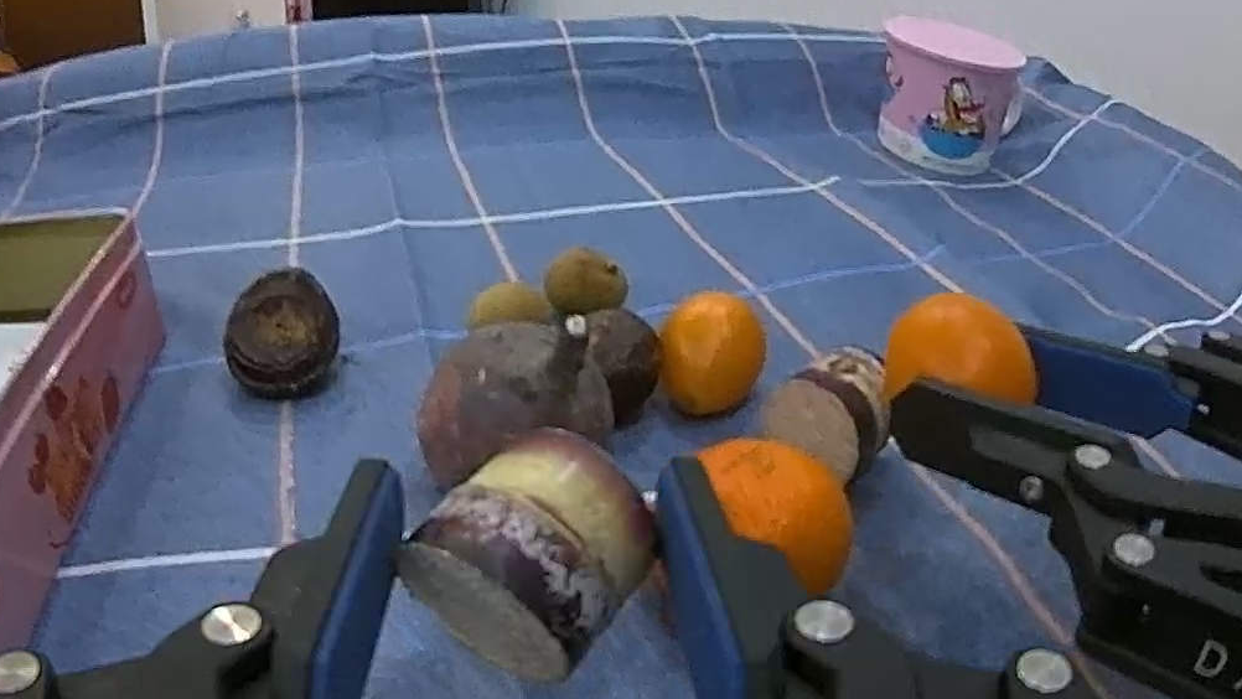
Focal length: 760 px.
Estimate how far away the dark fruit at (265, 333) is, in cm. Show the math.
True span ≈ 3.7 cm
Edge pixels: (224, 333), (339, 333)
Span in the image = 339 − 224 = 115 px
Depth = focal length × true span ÷ span in the image = 760 × 3.7 ÷ 115 = 24.5 cm
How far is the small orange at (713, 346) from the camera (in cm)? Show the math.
True span ≈ 3.8 cm
Edge pixels: (713, 291), (713, 414)
Span in the image = 414 − 291 = 123 px
Depth = focal length × true span ÷ span in the image = 760 × 3.8 ÷ 123 = 23.5 cm
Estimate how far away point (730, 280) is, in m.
0.302
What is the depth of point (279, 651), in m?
0.075
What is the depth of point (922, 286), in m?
0.294
